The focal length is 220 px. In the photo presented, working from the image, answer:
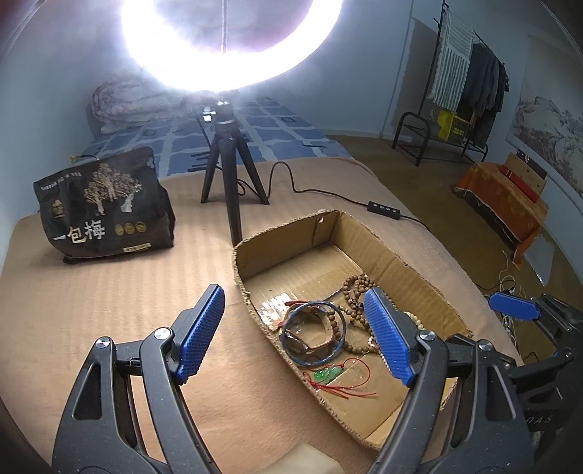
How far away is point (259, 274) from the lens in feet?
0.93

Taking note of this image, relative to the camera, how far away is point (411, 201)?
3.716ft

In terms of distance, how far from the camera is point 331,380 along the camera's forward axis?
0.19m

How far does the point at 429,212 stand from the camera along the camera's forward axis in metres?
1.08

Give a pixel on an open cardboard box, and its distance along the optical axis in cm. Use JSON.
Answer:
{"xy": [394, 255], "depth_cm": 26.1}

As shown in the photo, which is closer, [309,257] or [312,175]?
[309,257]

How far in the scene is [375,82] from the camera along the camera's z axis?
4.927 ft

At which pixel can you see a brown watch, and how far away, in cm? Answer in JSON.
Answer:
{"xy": [321, 337], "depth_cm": 23.1}

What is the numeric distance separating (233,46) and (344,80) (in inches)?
64.39

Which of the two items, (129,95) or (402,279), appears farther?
(129,95)

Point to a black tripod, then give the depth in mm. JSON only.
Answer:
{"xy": [230, 175], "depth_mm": 292}

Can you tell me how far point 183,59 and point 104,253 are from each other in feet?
0.96

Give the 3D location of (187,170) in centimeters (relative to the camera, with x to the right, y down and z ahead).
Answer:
(-25.2, -14.4, 49.3)

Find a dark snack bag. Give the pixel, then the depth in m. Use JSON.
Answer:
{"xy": [106, 208], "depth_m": 0.235}

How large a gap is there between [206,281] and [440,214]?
1.27 meters

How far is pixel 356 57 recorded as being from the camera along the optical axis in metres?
1.30

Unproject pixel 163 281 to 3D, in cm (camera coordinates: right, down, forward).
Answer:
(-17.2, 6.9, 26.1)

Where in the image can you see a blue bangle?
(339, 350)

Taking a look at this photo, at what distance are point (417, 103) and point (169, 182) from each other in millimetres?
2332

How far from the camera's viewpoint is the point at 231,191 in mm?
301

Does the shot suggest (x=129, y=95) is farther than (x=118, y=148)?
Yes

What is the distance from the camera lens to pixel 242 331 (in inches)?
9.09
